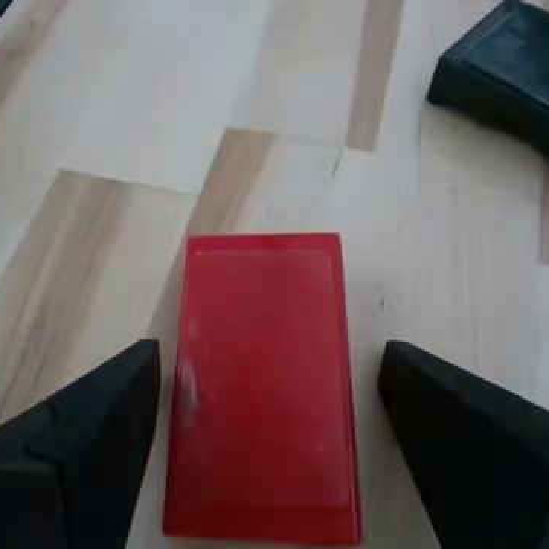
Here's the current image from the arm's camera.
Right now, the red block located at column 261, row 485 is 0.031 metres from the gripper tips.
